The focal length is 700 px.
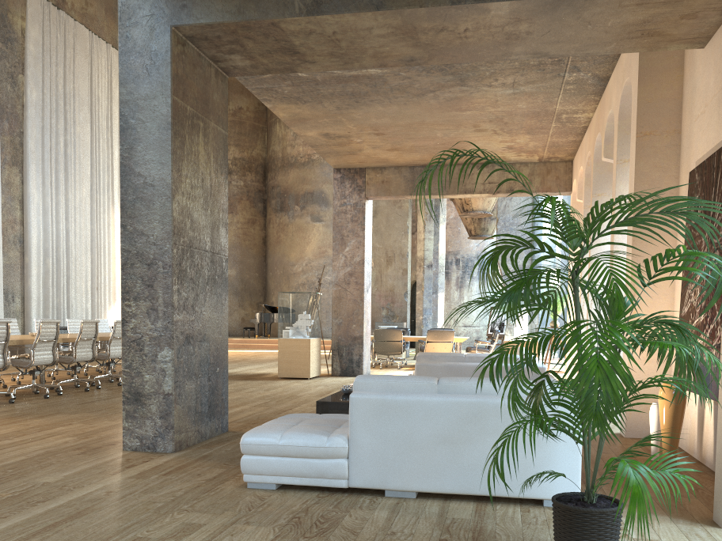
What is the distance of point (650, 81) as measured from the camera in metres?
6.53

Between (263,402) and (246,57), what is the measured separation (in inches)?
168

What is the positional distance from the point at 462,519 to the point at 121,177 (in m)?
3.72

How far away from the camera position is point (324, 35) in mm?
5684

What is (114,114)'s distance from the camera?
20557 mm

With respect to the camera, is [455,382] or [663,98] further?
[663,98]

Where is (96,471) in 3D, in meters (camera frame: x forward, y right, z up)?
(4.63, -1.81, -1.37)

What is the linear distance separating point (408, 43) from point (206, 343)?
9.74 ft

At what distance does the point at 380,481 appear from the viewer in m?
4.04

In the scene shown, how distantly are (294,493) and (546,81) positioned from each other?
243 inches

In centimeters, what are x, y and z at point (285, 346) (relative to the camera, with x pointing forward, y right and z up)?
(1223, -134, -133)

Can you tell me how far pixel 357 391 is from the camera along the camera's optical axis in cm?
418

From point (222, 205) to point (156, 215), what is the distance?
39.6 inches

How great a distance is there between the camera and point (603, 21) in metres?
5.38

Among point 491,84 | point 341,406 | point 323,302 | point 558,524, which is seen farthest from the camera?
point 323,302

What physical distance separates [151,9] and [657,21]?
3.76 m

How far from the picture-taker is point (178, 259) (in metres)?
5.53

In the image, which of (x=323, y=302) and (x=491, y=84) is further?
(x=323, y=302)

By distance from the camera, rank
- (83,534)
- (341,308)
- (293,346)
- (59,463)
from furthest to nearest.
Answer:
(341,308)
(293,346)
(59,463)
(83,534)

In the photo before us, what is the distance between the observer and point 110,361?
478 inches

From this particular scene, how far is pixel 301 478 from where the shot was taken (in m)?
4.14

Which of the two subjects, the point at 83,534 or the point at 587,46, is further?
the point at 587,46

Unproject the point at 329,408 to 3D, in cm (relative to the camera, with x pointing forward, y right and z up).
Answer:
(578, -27, -116)
